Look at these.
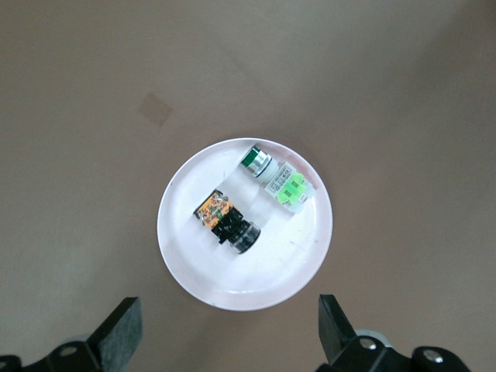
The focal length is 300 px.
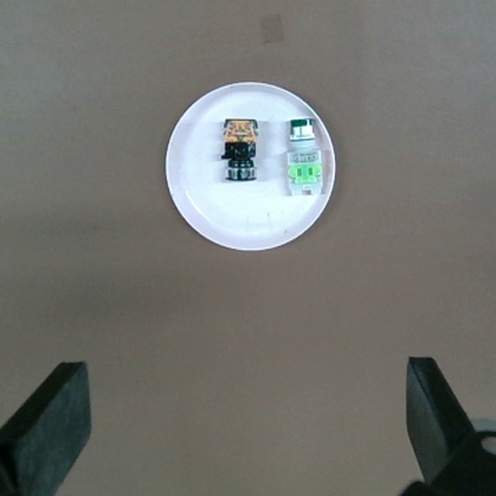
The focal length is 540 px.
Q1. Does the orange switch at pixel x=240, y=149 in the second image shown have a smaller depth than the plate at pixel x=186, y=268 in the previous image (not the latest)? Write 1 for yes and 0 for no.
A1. 0

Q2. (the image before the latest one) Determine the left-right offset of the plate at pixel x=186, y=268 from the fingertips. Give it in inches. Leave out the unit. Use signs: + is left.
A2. +2.3

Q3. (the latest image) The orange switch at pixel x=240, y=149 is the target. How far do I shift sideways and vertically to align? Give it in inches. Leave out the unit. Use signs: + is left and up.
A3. +1.5, +1.8

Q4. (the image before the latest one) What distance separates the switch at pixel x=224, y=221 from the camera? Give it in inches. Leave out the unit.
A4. 11.7

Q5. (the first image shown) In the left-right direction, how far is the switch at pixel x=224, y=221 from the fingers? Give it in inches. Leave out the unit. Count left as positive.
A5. +0.6

